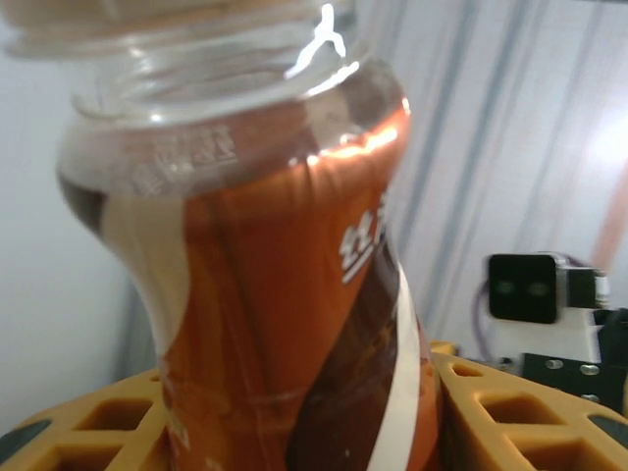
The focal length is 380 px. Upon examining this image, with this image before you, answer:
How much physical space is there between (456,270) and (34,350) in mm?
755

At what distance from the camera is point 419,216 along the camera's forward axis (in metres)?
0.667

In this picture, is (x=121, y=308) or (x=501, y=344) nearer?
(x=501, y=344)

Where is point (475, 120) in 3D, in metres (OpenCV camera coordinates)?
(0.273, -0.186, 0.629)

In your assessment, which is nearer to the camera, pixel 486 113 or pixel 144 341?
pixel 486 113

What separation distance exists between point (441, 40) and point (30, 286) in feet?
2.608

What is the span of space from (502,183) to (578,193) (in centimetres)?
11.2

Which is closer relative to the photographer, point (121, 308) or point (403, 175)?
point (403, 175)

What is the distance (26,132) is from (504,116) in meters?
0.737

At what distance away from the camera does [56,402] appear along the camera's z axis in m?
0.748

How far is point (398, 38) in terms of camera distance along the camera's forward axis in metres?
0.648

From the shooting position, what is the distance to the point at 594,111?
0.581m

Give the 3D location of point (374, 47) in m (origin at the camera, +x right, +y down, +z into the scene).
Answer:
(0.111, -0.321, 0.660)

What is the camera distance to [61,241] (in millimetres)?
662

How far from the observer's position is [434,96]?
64.2 centimetres

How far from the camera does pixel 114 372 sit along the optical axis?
88.9 cm

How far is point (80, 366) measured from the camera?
786 mm
